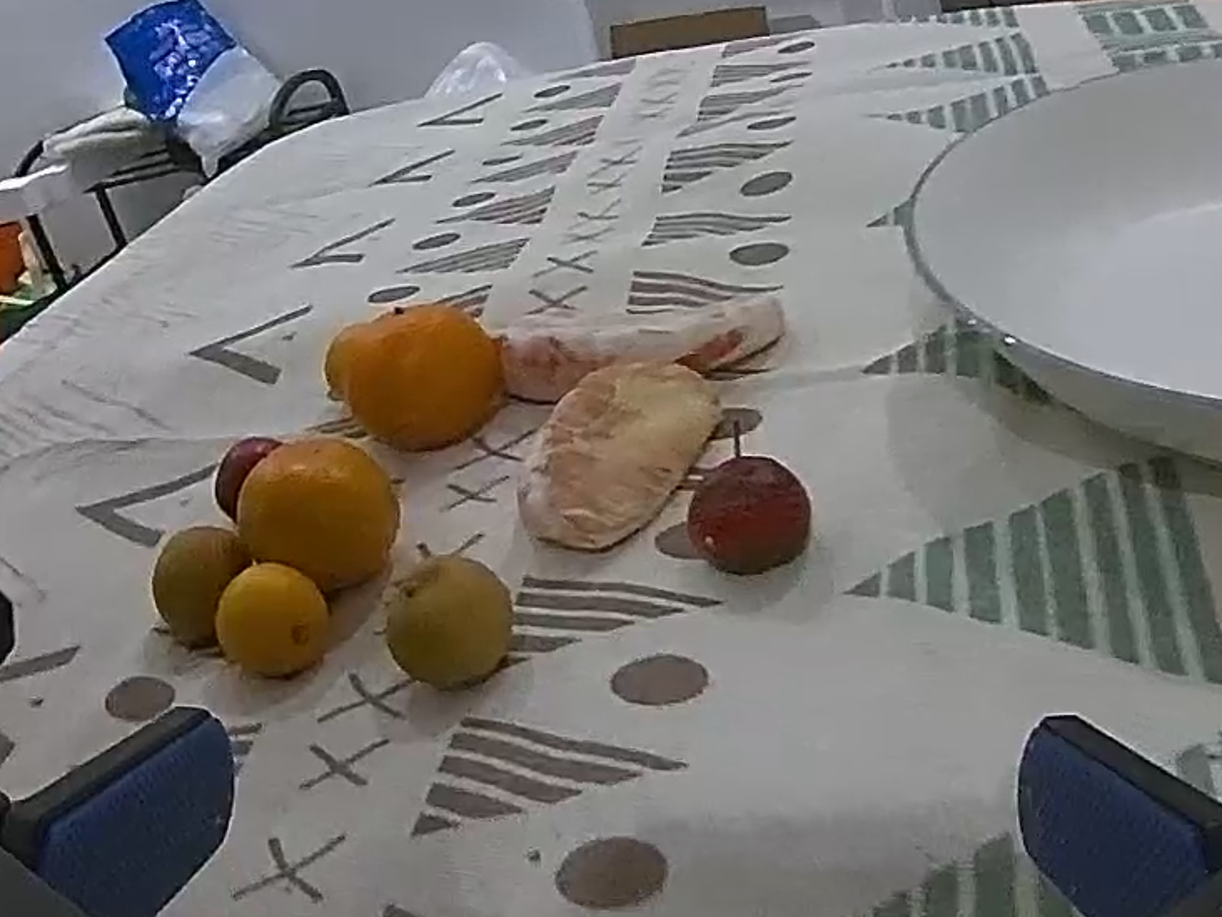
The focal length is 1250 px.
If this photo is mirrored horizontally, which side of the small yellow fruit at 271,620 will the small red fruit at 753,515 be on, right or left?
left

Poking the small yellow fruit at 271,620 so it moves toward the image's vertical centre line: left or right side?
left

